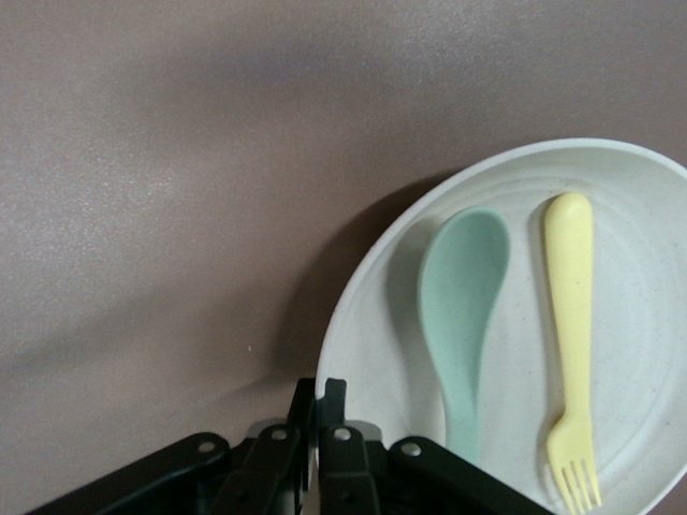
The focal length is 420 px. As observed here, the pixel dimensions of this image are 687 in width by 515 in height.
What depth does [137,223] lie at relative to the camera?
141 millimetres

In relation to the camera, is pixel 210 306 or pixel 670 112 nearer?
pixel 210 306

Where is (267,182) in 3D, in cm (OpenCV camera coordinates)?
(-2.8, -2.8, 14.7)

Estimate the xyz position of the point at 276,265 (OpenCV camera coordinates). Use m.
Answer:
(-0.026, 0.001, 0.155)

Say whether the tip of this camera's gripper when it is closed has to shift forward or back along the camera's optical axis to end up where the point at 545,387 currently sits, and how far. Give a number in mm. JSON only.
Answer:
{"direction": "forward", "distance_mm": 28}

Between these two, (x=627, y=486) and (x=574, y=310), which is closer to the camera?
(x=574, y=310)

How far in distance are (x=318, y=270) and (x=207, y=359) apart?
0.054 m

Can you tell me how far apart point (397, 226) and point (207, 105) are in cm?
7.5

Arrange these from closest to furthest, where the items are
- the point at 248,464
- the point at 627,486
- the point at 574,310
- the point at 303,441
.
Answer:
the point at 248,464 → the point at 303,441 → the point at 574,310 → the point at 627,486

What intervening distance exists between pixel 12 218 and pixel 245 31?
0.313ft

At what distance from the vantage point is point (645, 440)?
20.4 centimetres

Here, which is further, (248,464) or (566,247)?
(566,247)

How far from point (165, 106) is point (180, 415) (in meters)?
0.114

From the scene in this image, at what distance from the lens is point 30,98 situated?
0.409ft

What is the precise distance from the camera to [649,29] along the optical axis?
0.166 meters

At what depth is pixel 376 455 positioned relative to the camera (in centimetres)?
11.7

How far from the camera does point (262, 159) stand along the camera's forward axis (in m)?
0.145

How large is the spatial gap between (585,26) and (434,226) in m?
0.099

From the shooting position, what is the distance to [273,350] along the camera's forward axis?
16.4 centimetres

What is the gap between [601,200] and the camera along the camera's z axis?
16.9 centimetres

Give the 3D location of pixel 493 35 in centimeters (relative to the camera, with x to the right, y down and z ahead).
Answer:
(5.4, -8.4, 15.2)

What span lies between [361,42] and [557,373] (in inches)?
6.50

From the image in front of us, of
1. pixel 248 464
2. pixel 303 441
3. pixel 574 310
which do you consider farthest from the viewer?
pixel 574 310

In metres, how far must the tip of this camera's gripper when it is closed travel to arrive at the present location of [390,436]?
0.034

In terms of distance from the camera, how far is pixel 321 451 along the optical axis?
0.114 m

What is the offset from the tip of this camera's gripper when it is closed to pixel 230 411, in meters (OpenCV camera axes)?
(-0.036, -0.002, 0.002)

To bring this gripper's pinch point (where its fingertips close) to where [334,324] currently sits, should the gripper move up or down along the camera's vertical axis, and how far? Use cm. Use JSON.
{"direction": "up", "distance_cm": 4.1}
